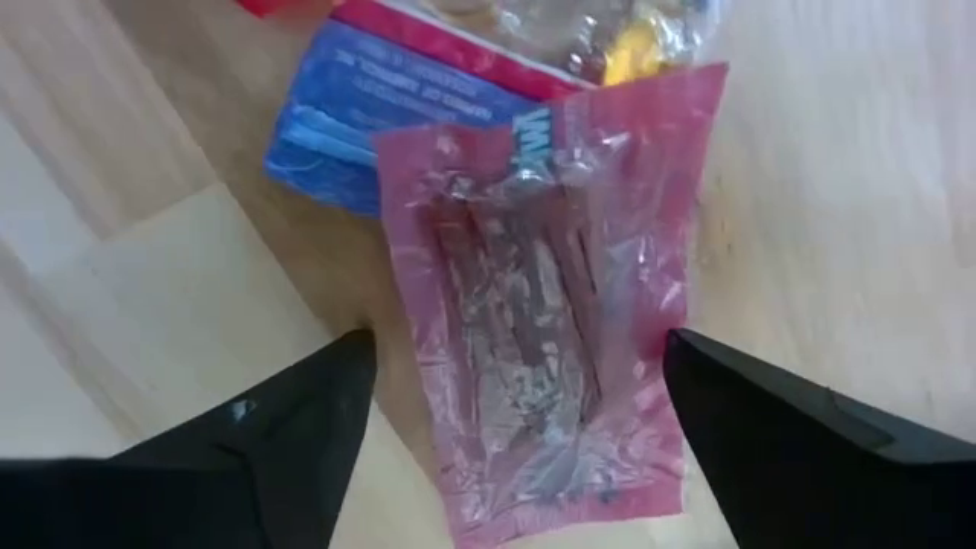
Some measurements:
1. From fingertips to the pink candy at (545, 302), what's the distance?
0.017 metres
